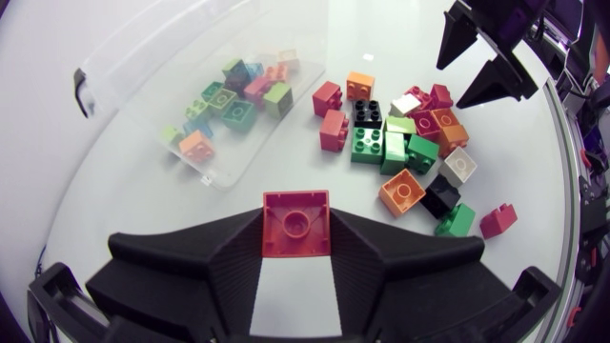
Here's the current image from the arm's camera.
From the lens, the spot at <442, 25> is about 35.8 cm away.
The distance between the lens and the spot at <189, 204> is 22.6 cm.
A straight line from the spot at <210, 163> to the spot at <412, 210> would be 19.3 cm long.
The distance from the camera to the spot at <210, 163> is 17.7 cm.
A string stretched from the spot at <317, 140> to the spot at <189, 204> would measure 16.7 cm.
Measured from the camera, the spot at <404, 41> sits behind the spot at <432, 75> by 5.6 cm.
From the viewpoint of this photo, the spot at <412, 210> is 18.3 cm away.
